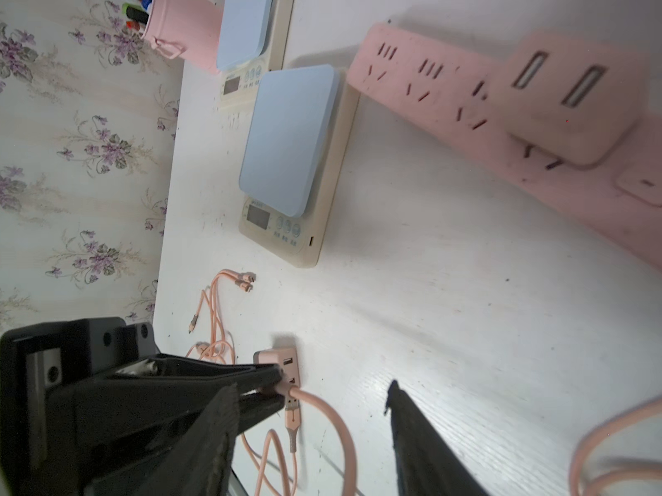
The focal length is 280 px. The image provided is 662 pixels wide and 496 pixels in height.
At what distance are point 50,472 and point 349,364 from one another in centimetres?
19.2

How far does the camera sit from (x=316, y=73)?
0.798 ft

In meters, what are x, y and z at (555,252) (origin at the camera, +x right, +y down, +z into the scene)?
(0.118, 0.002, 0.158)

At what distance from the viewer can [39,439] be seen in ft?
0.308

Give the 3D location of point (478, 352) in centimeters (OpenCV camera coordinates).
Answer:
(8.9, 6.0, 18.0)

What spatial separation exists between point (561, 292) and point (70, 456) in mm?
228

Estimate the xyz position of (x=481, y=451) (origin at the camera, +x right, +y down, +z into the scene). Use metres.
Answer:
(0.089, 0.114, 0.176)

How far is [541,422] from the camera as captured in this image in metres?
0.159

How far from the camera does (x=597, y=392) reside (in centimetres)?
14.6

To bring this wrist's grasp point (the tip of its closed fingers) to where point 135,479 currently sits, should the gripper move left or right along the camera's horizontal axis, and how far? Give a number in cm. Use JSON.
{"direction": "left", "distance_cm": 6.9}

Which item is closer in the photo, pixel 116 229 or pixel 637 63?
pixel 637 63

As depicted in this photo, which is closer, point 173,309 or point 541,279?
point 541,279

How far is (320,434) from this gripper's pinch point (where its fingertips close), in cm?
20.1

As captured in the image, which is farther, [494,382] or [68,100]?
[68,100]

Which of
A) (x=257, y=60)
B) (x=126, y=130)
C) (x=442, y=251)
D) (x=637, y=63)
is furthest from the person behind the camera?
(x=126, y=130)

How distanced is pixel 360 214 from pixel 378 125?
0.071m

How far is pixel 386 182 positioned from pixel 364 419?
0.180 meters

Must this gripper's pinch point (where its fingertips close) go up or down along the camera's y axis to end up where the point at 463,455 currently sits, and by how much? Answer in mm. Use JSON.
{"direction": "down", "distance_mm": 71}

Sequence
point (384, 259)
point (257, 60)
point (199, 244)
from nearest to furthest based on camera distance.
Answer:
point (384, 259), point (257, 60), point (199, 244)

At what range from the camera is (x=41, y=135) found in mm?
494

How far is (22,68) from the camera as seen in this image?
0.464 meters

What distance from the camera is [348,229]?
0.253 meters

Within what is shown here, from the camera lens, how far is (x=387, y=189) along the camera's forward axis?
0.230 m

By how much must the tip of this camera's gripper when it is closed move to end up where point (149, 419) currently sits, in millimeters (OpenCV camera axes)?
(-66, 14, 11)

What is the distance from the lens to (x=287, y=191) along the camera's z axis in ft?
0.862

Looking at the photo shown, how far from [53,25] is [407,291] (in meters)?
0.772

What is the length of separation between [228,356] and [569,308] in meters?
0.370
